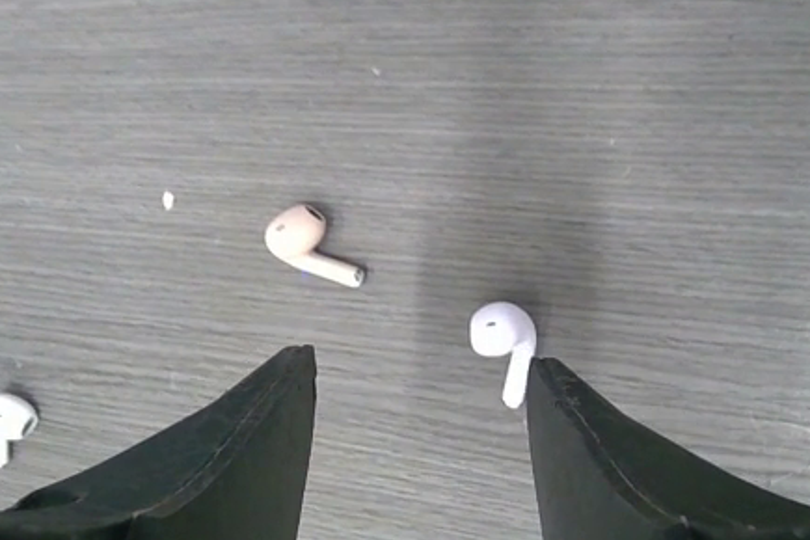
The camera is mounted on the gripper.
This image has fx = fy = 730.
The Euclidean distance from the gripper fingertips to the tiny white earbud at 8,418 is 19 centimeters.
